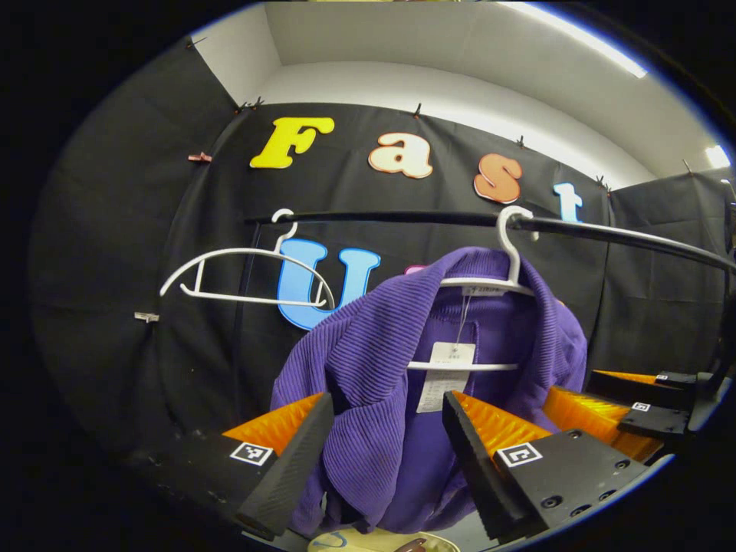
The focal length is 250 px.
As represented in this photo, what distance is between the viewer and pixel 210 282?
75.9cm

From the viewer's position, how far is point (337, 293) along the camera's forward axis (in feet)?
2.48

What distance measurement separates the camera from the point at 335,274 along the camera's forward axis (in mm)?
762

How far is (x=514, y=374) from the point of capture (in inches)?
8.23

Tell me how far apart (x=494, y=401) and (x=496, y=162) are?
3.213 ft

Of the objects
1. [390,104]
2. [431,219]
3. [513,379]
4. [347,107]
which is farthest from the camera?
[390,104]

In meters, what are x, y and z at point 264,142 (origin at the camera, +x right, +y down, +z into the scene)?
(-0.452, -0.638, 0.823)

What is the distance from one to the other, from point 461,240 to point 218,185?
962 mm

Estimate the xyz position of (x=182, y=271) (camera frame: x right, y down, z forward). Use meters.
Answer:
(-0.271, -0.009, 0.280)

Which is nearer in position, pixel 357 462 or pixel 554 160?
pixel 357 462

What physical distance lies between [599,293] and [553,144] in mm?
1183

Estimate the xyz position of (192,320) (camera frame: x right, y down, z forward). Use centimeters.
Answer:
(-67.5, 18.5, 74.2)

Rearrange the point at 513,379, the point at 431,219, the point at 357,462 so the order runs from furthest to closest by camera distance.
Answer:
the point at 431,219, the point at 513,379, the point at 357,462

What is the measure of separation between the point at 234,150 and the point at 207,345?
902 millimetres

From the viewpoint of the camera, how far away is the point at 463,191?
0.79 m

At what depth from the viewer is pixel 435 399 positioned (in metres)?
0.22

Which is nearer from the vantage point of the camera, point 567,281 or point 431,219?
point 431,219

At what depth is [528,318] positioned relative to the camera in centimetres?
20.7

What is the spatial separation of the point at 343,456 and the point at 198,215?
1010 mm

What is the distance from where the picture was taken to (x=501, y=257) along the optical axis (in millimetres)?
221

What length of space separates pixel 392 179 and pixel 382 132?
28.0cm

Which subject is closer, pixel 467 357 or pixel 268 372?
pixel 467 357

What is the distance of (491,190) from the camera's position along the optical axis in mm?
782
